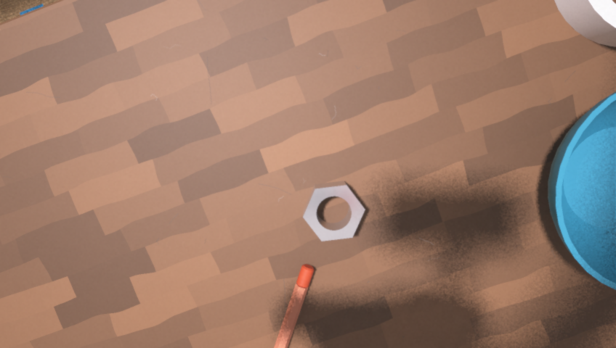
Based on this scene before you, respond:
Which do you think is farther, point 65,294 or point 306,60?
point 65,294

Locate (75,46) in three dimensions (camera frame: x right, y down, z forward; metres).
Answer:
(-0.139, -0.077, 0.238)

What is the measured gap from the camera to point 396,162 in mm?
247

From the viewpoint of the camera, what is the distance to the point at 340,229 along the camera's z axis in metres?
0.235

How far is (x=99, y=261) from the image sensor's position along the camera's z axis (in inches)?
10.09

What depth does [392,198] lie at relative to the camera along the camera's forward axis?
25.0cm

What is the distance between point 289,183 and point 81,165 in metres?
0.131

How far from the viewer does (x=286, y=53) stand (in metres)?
0.238

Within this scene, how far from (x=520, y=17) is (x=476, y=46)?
0.098 feet

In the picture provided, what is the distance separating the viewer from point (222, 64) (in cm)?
23.9

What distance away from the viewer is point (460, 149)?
0.806 ft

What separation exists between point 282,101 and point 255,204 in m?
0.067

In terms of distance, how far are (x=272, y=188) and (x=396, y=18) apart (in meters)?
0.127

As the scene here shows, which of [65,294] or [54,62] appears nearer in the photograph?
[54,62]

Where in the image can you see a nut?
(335, 228)

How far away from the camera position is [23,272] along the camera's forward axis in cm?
25.8

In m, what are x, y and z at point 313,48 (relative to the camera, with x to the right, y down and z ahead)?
(0.003, -0.075, 0.238)

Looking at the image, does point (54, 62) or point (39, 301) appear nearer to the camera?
point (54, 62)
